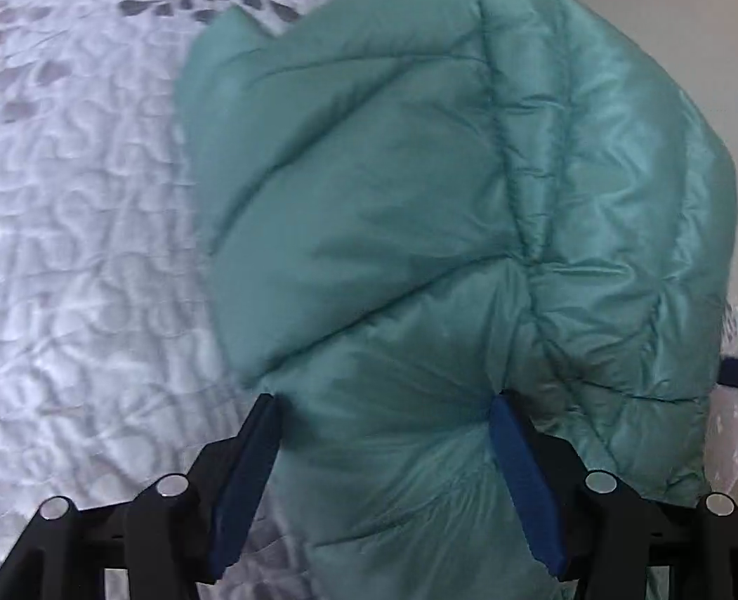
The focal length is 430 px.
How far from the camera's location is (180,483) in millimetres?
74

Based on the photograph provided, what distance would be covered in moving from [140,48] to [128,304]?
0.185m

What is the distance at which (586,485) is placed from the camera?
7.2 centimetres

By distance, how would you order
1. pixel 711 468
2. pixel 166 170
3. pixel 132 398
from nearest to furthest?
1. pixel 132 398
2. pixel 166 170
3. pixel 711 468

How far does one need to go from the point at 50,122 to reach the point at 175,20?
127 mm

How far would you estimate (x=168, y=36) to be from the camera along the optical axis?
9.57 inches

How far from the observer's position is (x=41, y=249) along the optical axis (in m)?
0.171

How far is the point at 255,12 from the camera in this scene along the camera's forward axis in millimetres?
285

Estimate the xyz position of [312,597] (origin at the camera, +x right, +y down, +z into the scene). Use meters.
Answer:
(-0.026, 0.129, 0.155)

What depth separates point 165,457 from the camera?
0.548 ft

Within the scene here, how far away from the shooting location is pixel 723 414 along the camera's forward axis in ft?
1.370

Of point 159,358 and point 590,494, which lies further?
point 159,358

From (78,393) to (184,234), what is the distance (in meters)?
0.096

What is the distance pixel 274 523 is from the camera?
0.538 ft

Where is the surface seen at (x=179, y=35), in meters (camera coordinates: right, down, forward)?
(-0.139, -0.188, 0.247)

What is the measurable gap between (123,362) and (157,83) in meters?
0.175

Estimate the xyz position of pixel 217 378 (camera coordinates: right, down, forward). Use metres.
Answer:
(-0.071, 0.037, 0.191)

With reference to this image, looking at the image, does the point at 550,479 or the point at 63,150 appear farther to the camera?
the point at 63,150

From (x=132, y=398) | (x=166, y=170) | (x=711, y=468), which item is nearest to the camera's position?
(x=132, y=398)

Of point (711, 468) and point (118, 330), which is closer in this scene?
point (118, 330)

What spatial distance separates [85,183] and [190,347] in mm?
109

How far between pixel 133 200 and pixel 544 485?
0.221 meters

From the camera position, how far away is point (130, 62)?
22.4 centimetres
